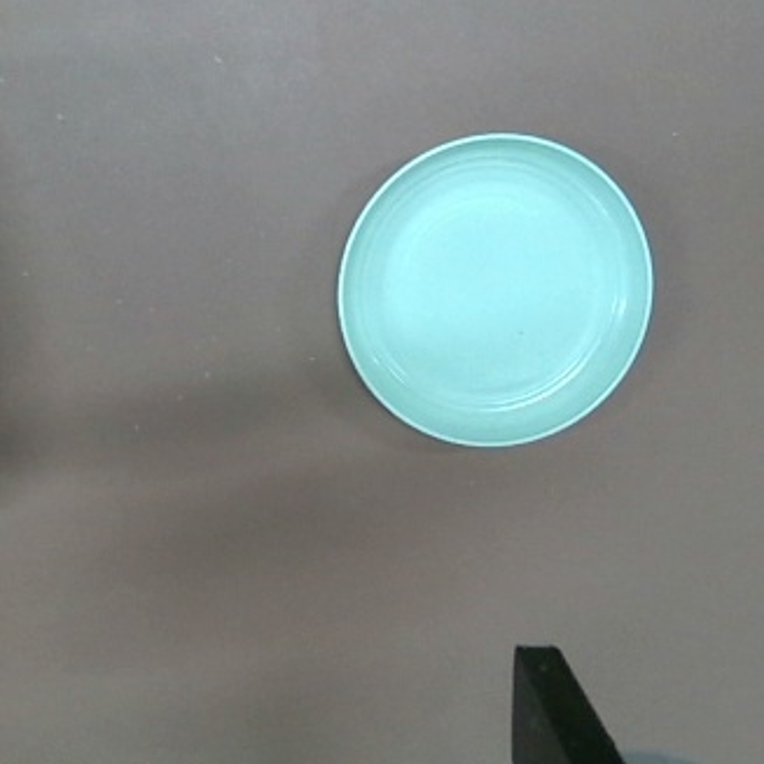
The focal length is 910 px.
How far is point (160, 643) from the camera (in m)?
0.631
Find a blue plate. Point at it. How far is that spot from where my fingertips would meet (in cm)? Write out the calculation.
Where the fingertips would meet: at (249, 665), depth ≈ 16.4 cm
Blue plate: at (498, 260), depth ≈ 58.5 cm
Forward = object depth - fingertip depth = 58.5 - 16.4 = 42.1 cm
Right of the fingertips ≈ 13.4 cm
Down from the fingertips ≈ -10.3 cm
Distance = √(forward² + right² + down²) = √(42.1² + 13.4² + (-10.3)²) = 45.4 cm
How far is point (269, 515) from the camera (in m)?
0.616
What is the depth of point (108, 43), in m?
0.561
